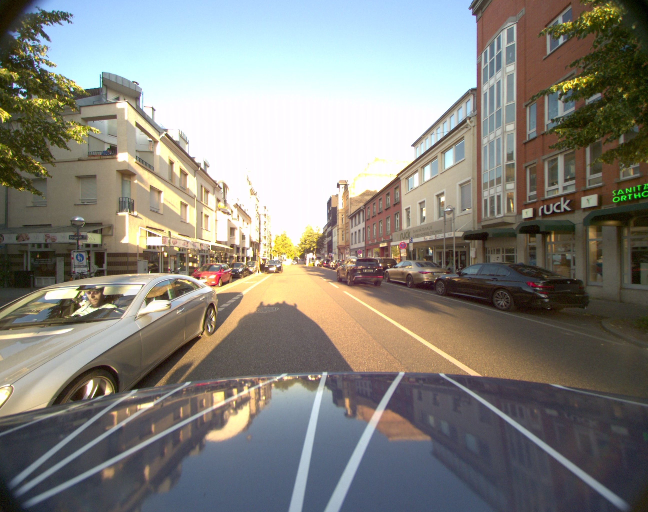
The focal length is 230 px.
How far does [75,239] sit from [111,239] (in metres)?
2.82

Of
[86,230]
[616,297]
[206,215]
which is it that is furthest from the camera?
[206,215]

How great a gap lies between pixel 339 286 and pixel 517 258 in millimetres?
8859

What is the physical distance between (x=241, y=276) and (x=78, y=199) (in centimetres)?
1105

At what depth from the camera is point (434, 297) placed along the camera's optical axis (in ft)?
32.3

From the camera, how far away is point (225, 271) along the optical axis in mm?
15303

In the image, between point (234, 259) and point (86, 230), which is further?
point (234, 259)

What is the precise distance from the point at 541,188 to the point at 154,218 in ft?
70.1

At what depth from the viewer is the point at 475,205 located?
1345 cm

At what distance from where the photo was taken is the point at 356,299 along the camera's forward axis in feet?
29.4

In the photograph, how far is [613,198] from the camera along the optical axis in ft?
25.0

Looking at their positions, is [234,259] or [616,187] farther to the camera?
[234,259]

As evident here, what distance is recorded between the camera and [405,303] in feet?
27.3

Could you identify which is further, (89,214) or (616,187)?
(89,214)

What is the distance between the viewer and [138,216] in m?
13.7

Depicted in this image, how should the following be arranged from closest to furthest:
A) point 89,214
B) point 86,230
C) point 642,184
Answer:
point 642,184 < point 86,230 < point 89,214

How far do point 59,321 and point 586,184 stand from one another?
14810 mm

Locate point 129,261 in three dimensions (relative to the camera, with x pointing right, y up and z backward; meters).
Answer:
(-11.08, -0.19, -12.91)

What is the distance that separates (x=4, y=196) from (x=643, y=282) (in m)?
16.2

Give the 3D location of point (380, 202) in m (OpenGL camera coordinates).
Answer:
(7.02, 7.05, -28.91)

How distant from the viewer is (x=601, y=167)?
4081mm

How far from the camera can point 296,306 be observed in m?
7.93

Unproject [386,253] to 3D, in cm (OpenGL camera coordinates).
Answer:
(851, 77, -3184)
